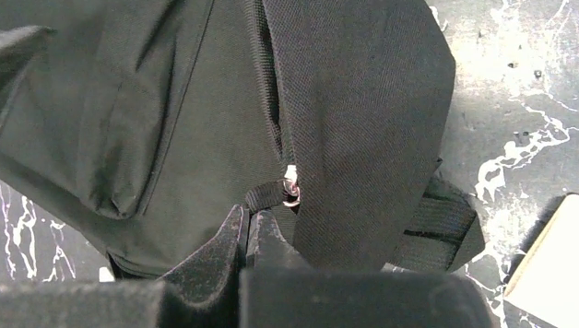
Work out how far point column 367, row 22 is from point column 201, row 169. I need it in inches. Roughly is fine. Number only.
6

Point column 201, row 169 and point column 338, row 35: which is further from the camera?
point column 201, row 169

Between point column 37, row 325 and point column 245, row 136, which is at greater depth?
point column 245, row 136

